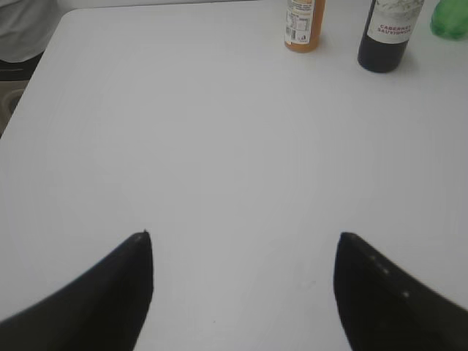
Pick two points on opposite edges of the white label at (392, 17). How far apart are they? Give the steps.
Physical span ≈ 4.8 cm
Edges: (373, 12), (414, 24)
Span in pixels = √((414 − 373)² + (24 − 12)²) = 43 px
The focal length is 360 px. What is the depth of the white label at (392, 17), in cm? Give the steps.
Depth = focal length × physical span ÷ span in pixels = 360 × 4.8 ÷ 43 = 40.2 cm
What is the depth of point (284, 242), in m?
0.329
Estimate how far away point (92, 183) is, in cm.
37.4
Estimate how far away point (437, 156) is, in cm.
38.7
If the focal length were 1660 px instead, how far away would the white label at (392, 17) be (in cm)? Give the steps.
Depth = focal length × physical span ÷ span in pixels = 1660 × 4.8 ÷ 43 = 185.3 cm
